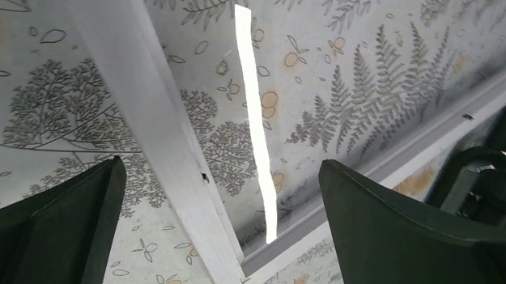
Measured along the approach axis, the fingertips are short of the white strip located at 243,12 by 0.057 m.
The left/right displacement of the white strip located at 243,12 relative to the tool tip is 0.010 m right.
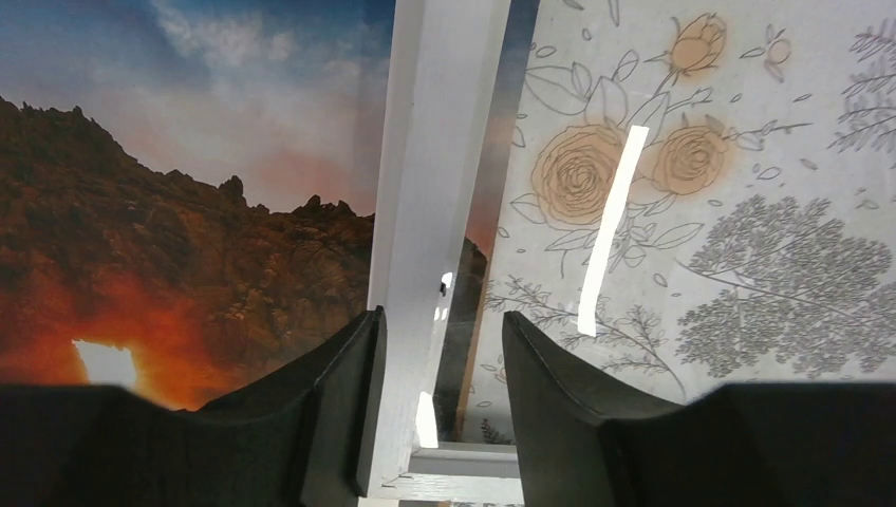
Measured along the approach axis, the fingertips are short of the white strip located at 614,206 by 0.046 m.
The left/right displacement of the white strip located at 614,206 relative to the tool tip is 0.065 m right.
